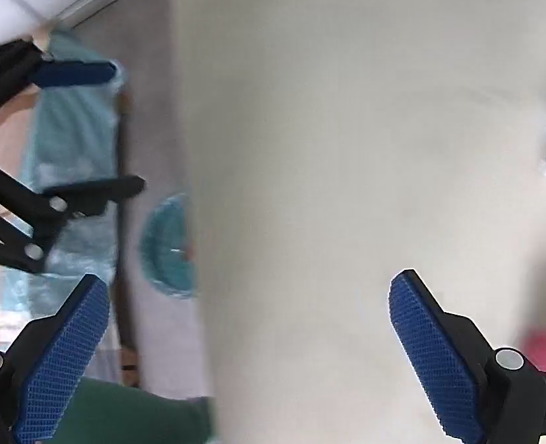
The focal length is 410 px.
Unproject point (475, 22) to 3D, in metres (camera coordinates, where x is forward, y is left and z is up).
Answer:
(0.240, -0.149, 0.138)

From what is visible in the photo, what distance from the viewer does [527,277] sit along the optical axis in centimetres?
19.6

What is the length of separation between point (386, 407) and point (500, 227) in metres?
0.120

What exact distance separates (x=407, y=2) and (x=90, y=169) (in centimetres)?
97.8

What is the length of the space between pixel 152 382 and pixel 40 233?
3.280 ft

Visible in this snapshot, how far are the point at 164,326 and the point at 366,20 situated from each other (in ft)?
3.189

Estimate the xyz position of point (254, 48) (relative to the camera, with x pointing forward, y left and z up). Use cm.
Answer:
(30.2, 1.3, 13.7)

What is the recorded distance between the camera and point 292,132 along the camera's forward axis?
0.272 meters

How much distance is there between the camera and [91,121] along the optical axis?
3.534 feet

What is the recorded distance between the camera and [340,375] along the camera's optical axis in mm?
222

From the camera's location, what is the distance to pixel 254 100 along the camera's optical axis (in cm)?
29.0

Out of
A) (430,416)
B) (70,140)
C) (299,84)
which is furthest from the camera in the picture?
(70,140)

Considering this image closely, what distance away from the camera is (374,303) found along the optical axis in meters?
0.226

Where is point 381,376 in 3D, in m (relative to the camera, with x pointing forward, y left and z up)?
(0.214, -0.061, -0.088)

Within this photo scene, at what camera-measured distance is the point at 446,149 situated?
23.1cm

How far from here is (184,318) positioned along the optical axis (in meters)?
1.045

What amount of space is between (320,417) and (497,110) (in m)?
0.215

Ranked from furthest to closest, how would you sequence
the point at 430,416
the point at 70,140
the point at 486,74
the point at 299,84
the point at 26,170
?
the point at 70,140 > the point at 26,170 > the point at 299,84 > the point at 486,74 > the point at 430,416

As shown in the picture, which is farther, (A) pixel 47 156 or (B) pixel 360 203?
(A) pixel 47 156

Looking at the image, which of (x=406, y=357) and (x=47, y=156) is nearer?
(x=406, y=357)

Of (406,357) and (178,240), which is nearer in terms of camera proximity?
(406,357)

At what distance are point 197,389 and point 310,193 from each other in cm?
88.0

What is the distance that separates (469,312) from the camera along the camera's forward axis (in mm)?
204
